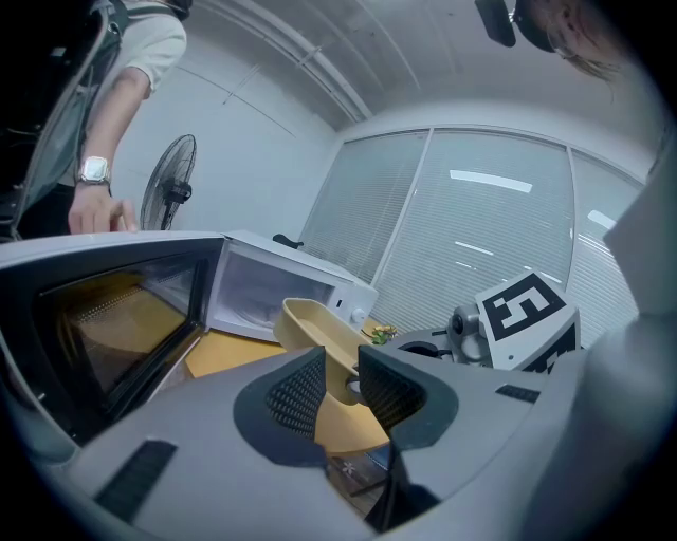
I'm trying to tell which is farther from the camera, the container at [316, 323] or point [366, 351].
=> The container at [316, 323]
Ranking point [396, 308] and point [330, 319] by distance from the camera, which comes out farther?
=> Point [396, 308]
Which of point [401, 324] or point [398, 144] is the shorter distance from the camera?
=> Point [401, 324]
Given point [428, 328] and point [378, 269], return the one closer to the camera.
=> Point [428, 328]
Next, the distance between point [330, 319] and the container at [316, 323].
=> About 0.028 m
